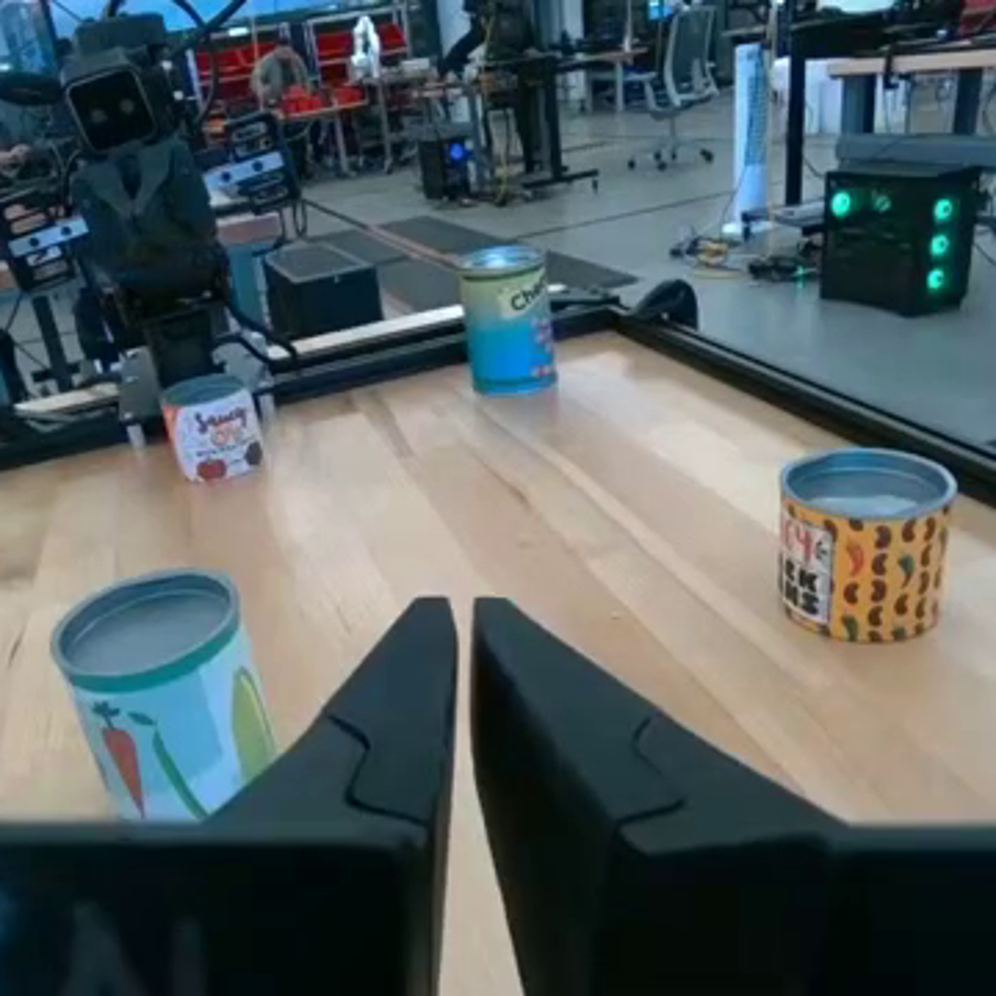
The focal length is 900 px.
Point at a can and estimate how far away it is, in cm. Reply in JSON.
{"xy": [867, 496], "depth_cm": 36.9}
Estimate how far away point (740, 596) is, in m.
0.406
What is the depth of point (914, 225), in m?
3.290
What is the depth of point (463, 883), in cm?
28.7
